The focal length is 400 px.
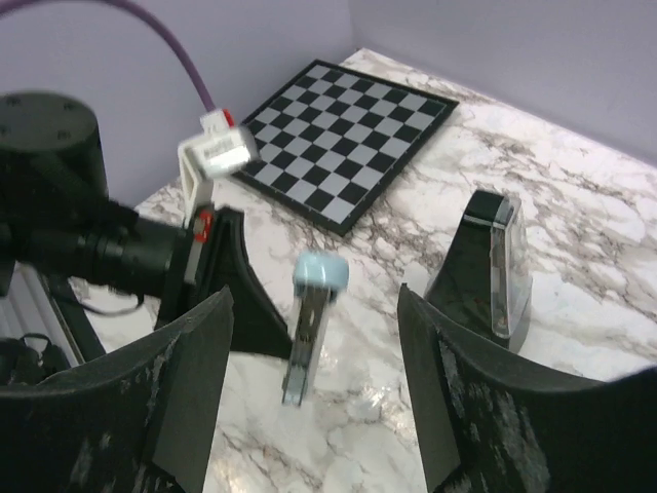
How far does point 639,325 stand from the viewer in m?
0.435

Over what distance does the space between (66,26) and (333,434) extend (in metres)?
0.610

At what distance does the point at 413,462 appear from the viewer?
1.315 ft

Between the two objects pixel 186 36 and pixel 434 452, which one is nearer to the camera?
pixel 434 452

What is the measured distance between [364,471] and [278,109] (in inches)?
23.51

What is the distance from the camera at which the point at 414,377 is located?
0.382ft

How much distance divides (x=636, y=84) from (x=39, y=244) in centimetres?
66.4

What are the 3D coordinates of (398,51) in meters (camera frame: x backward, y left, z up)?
(-0.783, -0.132, 0.384)

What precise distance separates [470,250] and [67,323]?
56.7cm

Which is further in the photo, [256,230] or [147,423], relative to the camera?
[256,230]

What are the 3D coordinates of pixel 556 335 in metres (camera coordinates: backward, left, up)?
(-0.445, -0.251, -0.096)

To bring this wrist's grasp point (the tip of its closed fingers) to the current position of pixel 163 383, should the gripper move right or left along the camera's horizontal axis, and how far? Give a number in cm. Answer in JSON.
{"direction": "left", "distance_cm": 3.0}

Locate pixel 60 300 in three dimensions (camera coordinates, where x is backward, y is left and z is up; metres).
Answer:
(-0.605, 0.411, -0.078)

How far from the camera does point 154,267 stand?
0.905 feet

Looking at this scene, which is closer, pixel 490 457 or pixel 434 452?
pixel 490 457

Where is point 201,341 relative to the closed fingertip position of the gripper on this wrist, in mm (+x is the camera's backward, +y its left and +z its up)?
(39, 29, -6)

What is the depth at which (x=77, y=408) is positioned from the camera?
0.057m

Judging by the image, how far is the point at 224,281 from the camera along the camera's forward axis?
0.293 m

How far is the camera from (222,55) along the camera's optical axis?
68.3 centimetres

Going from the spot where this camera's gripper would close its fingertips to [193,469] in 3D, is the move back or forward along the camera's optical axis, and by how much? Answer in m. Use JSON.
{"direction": "back", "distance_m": 0.047}

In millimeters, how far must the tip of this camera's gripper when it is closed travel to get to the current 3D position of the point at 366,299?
369

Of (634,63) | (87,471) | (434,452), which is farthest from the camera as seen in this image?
(634,63)

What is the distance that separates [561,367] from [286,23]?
0.700m

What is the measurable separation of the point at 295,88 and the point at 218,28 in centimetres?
16.9

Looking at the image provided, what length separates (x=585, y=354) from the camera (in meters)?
0.428

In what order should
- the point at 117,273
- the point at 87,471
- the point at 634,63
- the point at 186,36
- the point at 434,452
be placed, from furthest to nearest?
1. the point at 186,36
2. the point at 634,63
3. the point at 117,273
4. the point at 434,452
5. the point at 87,471

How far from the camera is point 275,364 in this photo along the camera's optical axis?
486 millimetres
